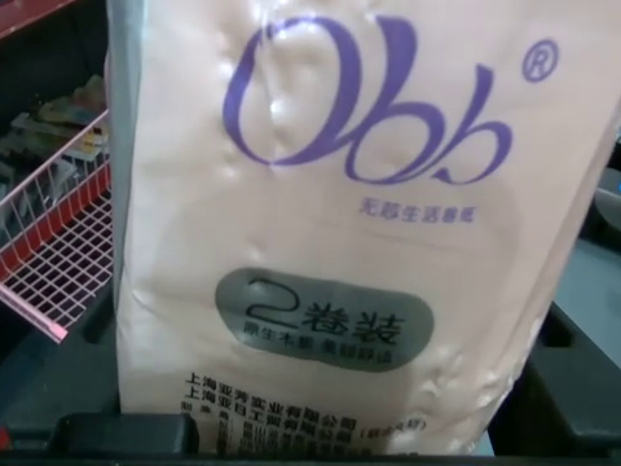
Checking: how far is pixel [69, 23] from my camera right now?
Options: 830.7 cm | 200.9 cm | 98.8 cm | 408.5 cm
98.8 cm
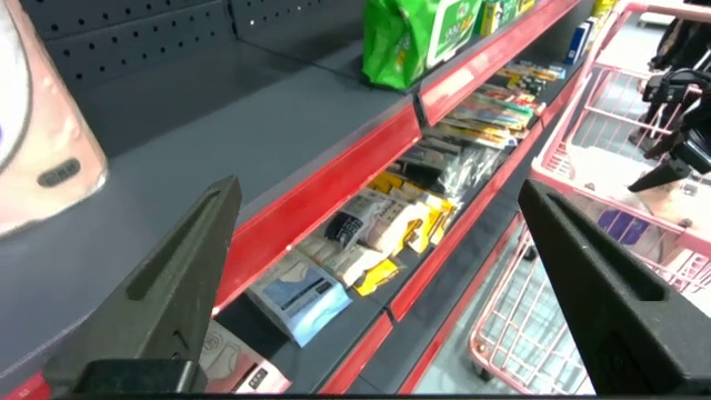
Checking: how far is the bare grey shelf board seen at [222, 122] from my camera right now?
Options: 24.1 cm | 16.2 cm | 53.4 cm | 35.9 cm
35.9 cm
